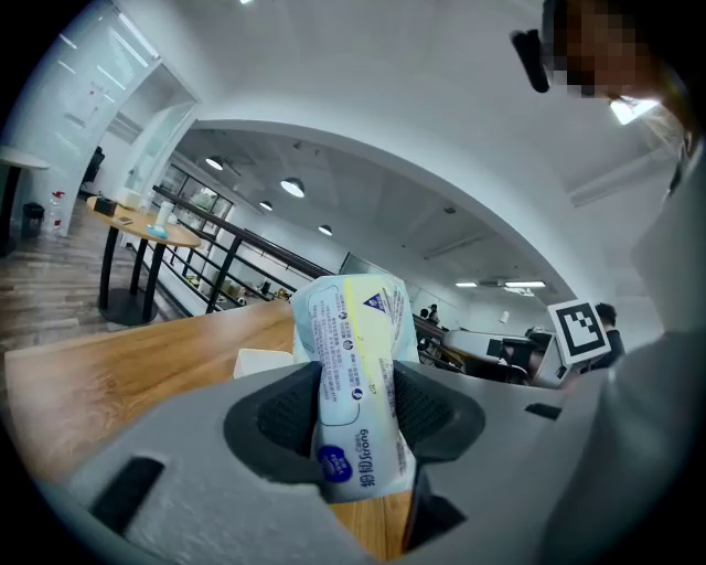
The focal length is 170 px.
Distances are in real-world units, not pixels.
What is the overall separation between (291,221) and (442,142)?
6.061 m

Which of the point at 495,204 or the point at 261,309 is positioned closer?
the point at 261,309

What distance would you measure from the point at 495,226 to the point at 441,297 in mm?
5359

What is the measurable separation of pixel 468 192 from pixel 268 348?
1719 millimetres

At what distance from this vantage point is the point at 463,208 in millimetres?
1325

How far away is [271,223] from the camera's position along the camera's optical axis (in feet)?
20.080

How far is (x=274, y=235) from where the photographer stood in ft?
20.100

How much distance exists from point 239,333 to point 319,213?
646.6 cm

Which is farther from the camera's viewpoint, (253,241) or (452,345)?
(253,241)

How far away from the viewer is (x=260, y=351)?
12.31 inches

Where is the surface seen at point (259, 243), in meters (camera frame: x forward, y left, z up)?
(1.270, 0.775, 0.319)

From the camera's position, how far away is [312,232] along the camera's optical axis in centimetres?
623.4

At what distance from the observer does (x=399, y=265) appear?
20.044 feet

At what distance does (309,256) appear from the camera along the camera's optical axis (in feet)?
20.184

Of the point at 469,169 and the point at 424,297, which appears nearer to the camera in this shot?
the point at 469,169

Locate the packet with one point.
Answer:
[351,364]

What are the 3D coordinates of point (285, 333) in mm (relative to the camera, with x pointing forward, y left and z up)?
(558, 242, -187)

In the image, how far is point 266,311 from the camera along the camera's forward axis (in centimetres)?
64.2
